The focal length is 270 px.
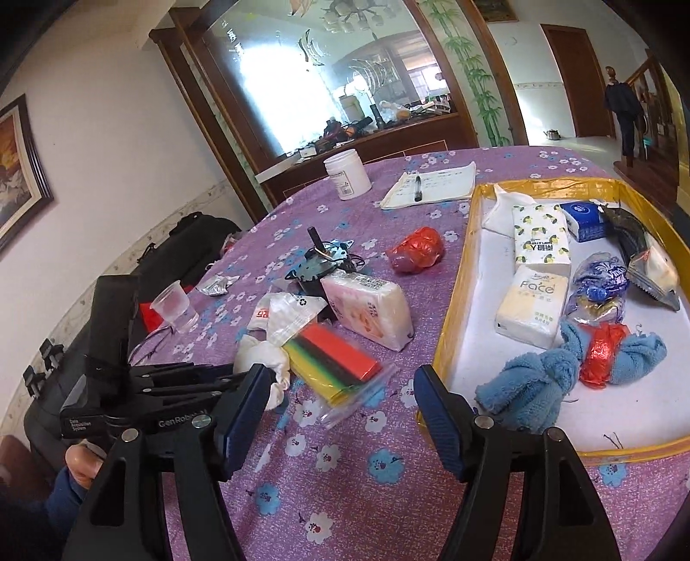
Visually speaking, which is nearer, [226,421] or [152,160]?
[226,421]

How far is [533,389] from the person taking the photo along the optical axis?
89 mm

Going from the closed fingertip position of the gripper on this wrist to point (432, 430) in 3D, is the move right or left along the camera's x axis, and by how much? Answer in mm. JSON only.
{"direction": "right", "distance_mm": 33}

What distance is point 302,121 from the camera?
1350mm

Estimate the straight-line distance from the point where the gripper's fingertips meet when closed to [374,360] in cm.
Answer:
6.5

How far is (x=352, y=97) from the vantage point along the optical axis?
1118mm

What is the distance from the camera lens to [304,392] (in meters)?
0.207

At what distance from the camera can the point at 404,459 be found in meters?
0.133

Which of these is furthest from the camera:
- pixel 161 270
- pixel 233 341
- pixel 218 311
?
pixel 161 270

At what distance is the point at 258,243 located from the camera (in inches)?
24.23

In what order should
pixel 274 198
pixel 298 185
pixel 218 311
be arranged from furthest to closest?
pixel 274 198 > pixel 298 185 > pixel 218 311

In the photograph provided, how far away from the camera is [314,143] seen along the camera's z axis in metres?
1.285

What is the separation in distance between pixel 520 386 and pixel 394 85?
4.646 ft

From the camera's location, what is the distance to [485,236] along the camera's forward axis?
0.868 feet

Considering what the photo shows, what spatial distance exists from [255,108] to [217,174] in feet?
1.920

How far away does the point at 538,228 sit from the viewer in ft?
0.584

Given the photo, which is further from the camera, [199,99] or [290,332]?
[199,99]

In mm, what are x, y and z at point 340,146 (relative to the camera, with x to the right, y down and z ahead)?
(-1, -750, 1160)

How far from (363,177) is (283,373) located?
1.698 feet

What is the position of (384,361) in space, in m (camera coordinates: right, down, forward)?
(0.034, 0.049, 0.200)

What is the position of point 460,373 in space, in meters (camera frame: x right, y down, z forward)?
(0.080, 0.050, 0.160)

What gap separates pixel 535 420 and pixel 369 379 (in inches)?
4.81

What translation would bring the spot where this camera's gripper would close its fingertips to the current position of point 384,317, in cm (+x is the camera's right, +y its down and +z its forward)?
(3.0, -2.3, 5.3)

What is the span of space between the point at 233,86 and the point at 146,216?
1.021 meters

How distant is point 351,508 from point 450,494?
57 mm

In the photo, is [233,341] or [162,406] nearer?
[162,406]

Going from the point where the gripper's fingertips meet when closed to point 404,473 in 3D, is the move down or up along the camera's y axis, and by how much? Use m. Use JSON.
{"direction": "down", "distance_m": 0.065}
